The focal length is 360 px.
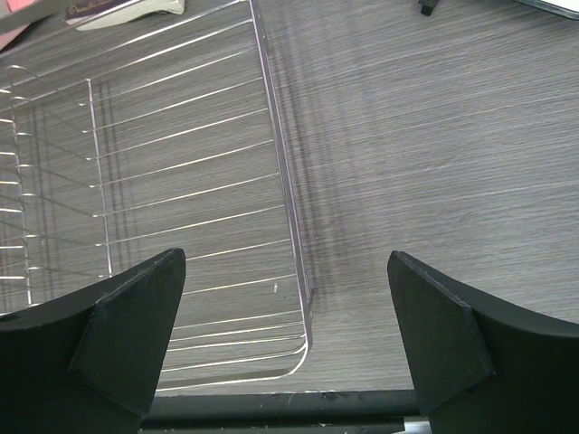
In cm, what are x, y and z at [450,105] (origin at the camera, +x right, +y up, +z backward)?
(13.7, 9.5, -30.1)

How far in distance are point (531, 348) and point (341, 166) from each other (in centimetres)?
26.9

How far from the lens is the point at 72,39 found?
412mm

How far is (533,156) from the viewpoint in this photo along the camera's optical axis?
0.28 meters

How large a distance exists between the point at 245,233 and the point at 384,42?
0.714 feet

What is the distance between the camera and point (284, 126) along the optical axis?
0.34m

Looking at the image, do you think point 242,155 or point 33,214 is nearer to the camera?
point 242,155

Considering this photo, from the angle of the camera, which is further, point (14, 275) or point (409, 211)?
point (14, 275)

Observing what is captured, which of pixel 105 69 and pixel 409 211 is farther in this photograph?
pixel 105 69

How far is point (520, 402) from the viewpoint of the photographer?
6.7 cm

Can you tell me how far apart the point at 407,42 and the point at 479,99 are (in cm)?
8.1

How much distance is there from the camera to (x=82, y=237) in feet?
1.28

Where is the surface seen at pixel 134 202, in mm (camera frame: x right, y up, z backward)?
(-167, 15, -376)

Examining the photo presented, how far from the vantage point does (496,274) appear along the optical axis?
284mm

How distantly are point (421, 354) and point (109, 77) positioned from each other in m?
0.42

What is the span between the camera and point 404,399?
0.980 feet

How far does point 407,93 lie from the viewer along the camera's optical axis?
0.31m

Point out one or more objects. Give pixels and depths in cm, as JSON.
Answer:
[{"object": "dish rack", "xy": [281, 163], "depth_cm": 33.5}]
